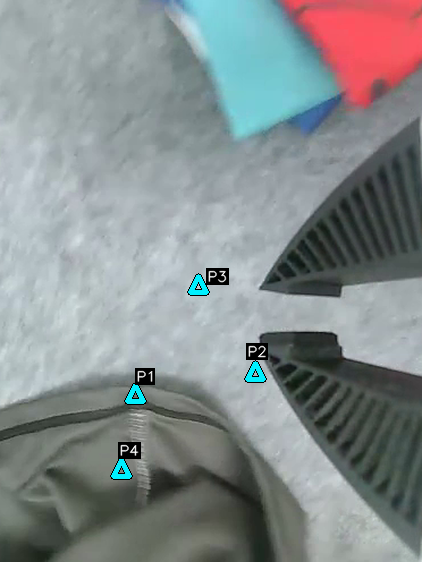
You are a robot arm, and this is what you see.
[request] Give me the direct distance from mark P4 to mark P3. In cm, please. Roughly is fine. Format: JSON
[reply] {"estimate_cm": 11}
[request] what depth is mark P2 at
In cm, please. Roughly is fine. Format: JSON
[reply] {"estimate_cm": 28}
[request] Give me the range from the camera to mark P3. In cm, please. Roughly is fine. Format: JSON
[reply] {"estimate_cm": 28}
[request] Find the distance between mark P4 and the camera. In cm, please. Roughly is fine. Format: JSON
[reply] {"estimate_cm": 28}
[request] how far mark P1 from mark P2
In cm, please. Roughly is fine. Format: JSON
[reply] {"estimate_cm": 7}
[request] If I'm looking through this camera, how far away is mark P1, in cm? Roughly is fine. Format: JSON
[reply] {"estimate_cm": 28}
